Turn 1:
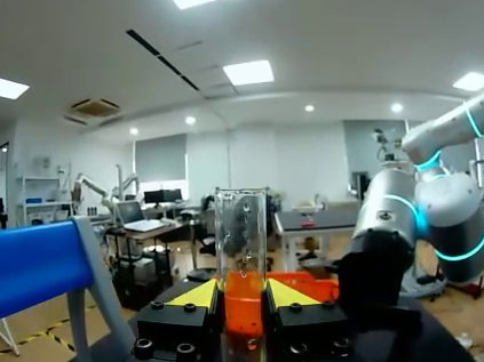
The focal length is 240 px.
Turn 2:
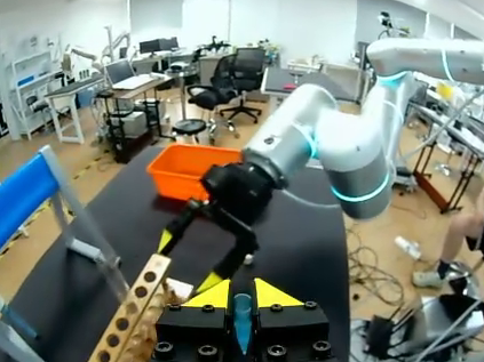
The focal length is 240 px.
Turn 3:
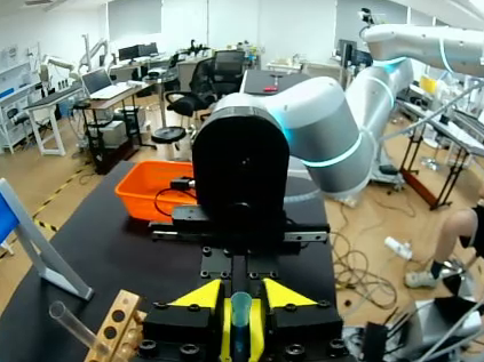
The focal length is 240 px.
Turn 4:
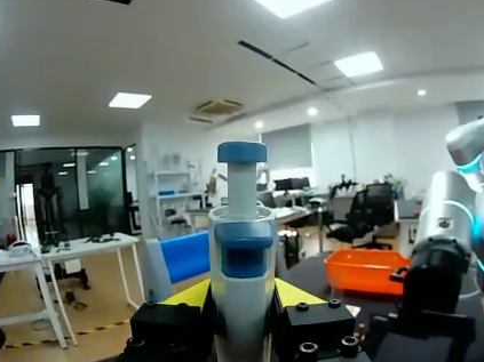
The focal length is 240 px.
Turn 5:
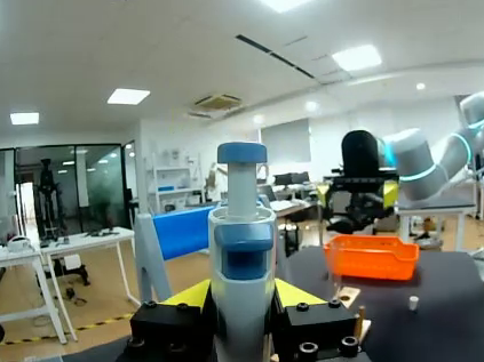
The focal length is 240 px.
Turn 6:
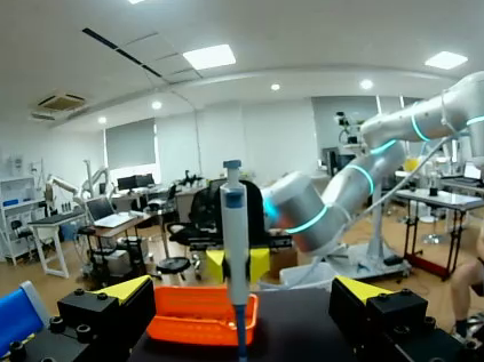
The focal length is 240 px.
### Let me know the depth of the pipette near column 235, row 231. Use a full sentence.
The pipette near column 235, row 231 sits 0.7 feet from the camera.

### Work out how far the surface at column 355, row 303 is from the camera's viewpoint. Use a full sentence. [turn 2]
The estimated depth of the surface at column 355, row 303 from the camera is 3.6 feet.

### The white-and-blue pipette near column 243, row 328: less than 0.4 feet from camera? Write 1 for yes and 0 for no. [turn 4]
1

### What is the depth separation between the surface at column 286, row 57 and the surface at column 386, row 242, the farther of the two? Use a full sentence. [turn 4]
The depth gap between the surface at column 286, row 57 and the farther surface at column 386, row 242 is 1.6 feet.

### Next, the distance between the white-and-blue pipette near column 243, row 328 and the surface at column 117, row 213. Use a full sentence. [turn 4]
The estimated distance from the surface at column 117, row 213 to the white-and-blue pipette near column 243, row 328 is 20.5 feet.

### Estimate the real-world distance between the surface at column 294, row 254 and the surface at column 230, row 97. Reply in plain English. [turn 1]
Straight-line distance, the surface at column 294, row 254 to the surface at column 230, row 97: 9.5 feet.

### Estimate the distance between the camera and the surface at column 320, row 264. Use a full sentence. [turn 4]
The distance from the camera to the surface at column 320, row 264 is 2.9 feet.

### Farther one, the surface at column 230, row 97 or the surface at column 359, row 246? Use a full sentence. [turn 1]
Comparing the surface at column 359, row 246 and the surface at column 230, row 97, the more distant object is the surface at column 230, row 97.

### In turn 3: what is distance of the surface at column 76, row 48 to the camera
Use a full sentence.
From where the picture was taken, the surface at column 76, row 48 is about 12.7 feet away.

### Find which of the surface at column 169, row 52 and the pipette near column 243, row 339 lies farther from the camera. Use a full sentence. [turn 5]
From the camera's viewpoint, the farther of the surface at column 169, row 52 and the pipette near column 243, row 339 is the surface at column 169, row 52.

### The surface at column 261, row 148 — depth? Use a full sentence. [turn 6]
The range from the camera to the surface at column 261, row 148 is 17.5 feet.

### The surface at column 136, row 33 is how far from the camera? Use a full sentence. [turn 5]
The surface at column 136, row 33 appears at a camera distance of 6.5 feet.

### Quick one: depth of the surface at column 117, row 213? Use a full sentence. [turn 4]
The distance between the lens and the surface at column 117, row 213 is 17.9 feet.

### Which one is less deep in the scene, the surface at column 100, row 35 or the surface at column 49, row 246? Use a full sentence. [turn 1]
Between the surface at column 100, row 35 and the surface at column 49, row 246, the lens is nearest to the surface at column 49, row 246.

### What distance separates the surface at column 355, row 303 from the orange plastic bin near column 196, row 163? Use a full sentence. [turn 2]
The Euclidean distance from the surface at column 355, row 303 to the orange plastic bin near column 196, row 163 measures 3.7 feet.

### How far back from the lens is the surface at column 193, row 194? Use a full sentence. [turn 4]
The distance from the camera to the surface at column 193, row 194 is 17.1 feet.

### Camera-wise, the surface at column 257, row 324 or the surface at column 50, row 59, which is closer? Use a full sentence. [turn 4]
Depth-wise, of the surface at column 257, row 324 and the surface at column 50, row 59, the nearer is the surface at column 257, row 324.

